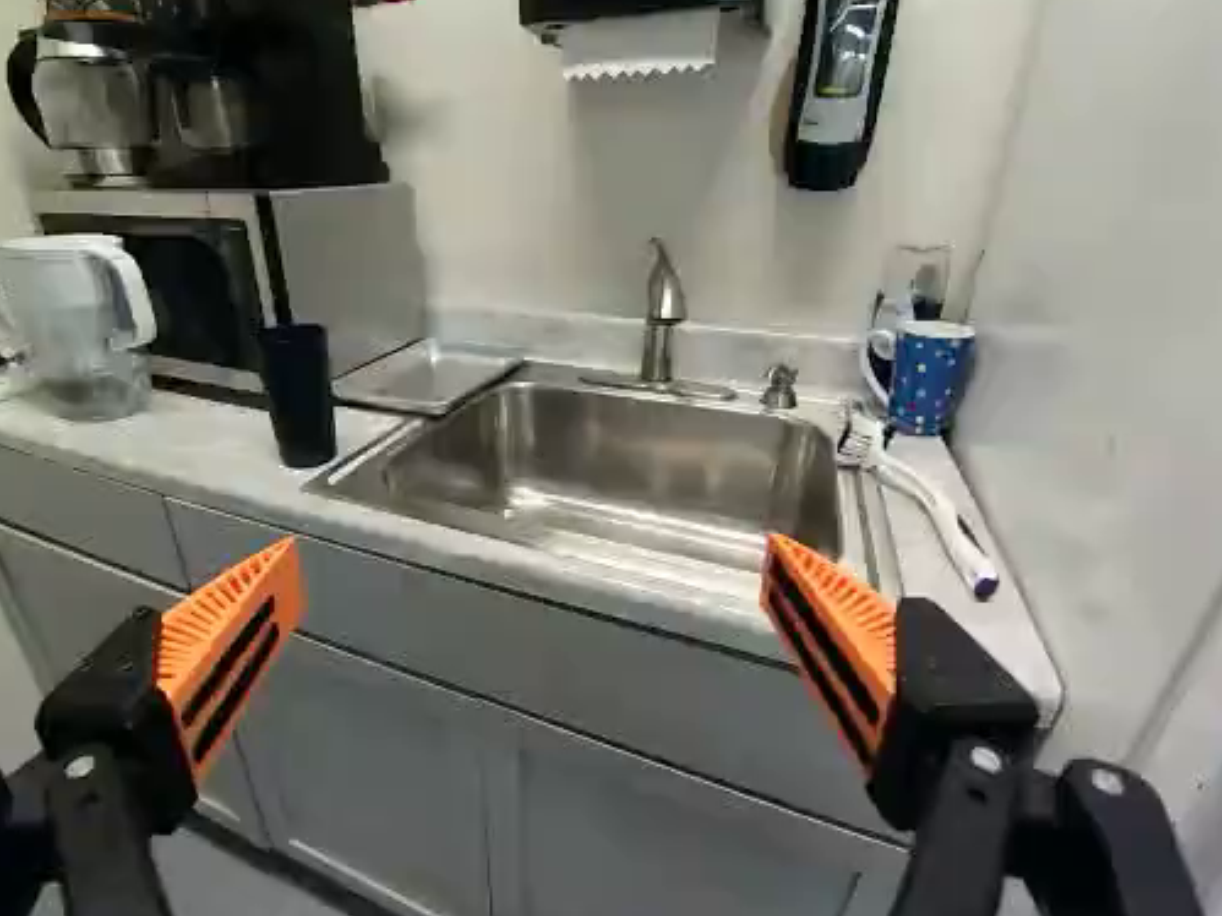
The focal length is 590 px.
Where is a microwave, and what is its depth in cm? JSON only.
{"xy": [346, 260], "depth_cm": 93.9}
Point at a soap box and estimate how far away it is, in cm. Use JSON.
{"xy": [848, 55], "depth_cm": 71.3}
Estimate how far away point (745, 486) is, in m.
0.86
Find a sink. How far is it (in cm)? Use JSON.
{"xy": [603, 473], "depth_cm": 94.8}
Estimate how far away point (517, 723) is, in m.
0.65
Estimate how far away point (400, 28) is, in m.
0.99
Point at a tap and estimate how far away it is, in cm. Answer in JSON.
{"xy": [664, 300], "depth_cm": 92.6}
